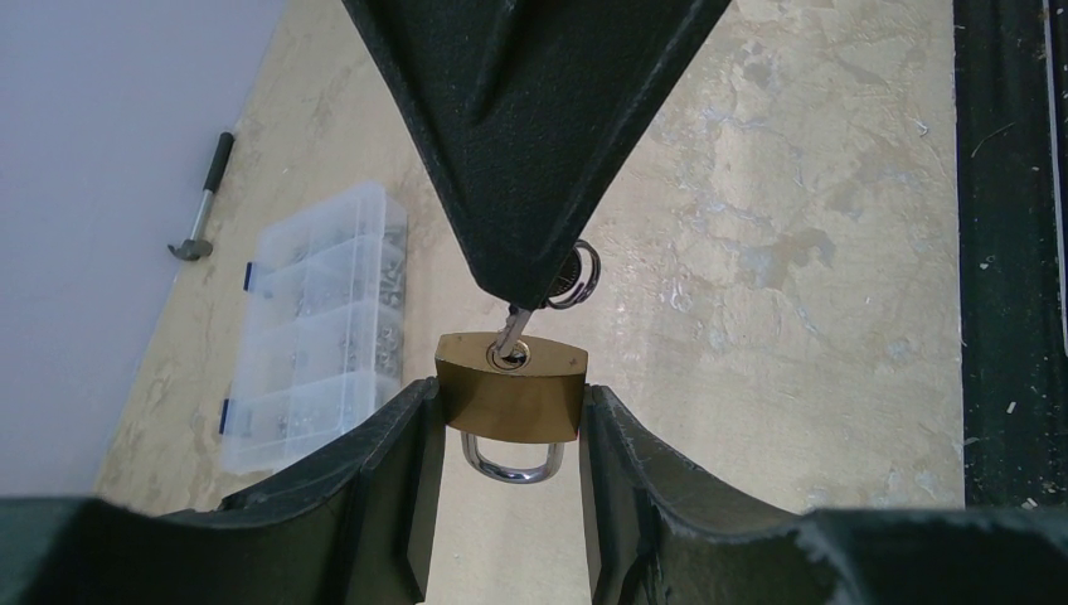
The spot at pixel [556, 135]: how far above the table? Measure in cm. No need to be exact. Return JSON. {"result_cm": 22}
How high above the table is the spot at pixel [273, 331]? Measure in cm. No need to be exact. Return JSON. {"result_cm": 4}
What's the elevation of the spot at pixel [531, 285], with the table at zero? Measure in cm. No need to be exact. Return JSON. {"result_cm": 20}
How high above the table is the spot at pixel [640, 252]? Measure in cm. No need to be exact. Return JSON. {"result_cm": 0}
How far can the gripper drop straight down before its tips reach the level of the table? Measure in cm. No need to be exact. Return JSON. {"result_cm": 16}
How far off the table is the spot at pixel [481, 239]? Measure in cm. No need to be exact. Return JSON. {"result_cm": 21}
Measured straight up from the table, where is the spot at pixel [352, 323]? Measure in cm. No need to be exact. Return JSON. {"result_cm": 4}
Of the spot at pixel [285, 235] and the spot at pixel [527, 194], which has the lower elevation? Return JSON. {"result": "spot at pixel [285, 235]"}
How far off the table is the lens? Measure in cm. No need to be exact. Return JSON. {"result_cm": 28}
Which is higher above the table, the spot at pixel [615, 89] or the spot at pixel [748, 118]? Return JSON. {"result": "spot at pixel [615, 89]"}
